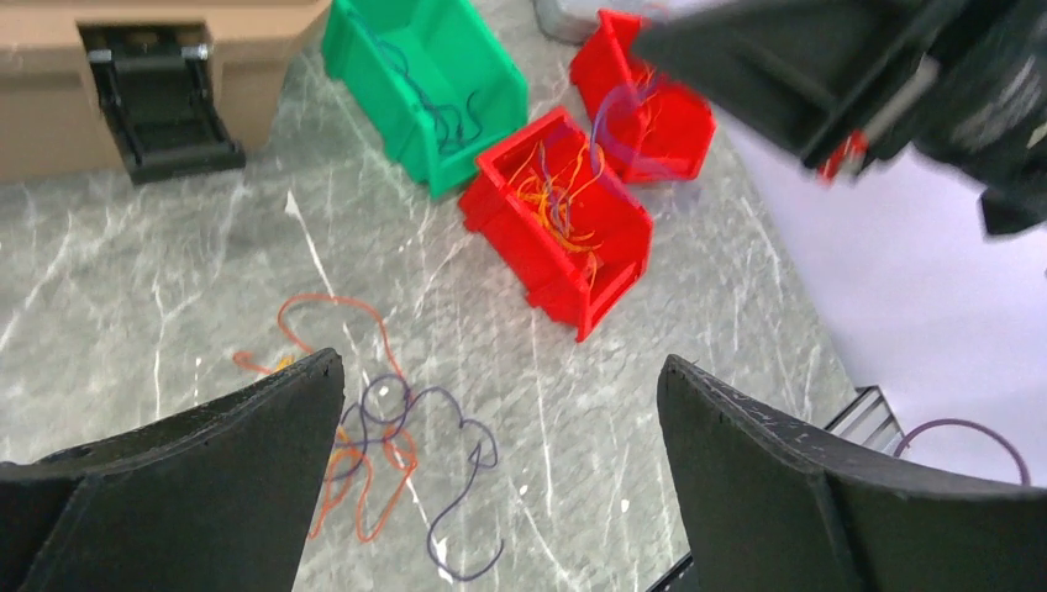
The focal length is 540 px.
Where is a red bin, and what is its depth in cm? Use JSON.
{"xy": [551, 259], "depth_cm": 44.9}
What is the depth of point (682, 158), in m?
0.634
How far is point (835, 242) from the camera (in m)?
0.718
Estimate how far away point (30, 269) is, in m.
0.329
